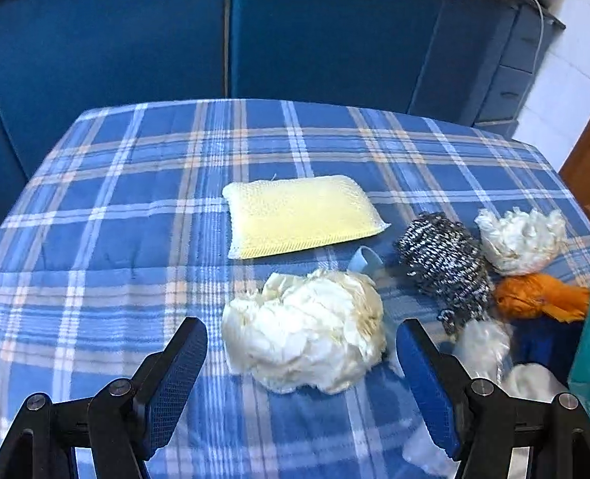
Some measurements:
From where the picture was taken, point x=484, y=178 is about 25.7 cm away.
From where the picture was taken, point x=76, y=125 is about 26.8 cm away.
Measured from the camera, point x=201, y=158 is 23.7 cm away.
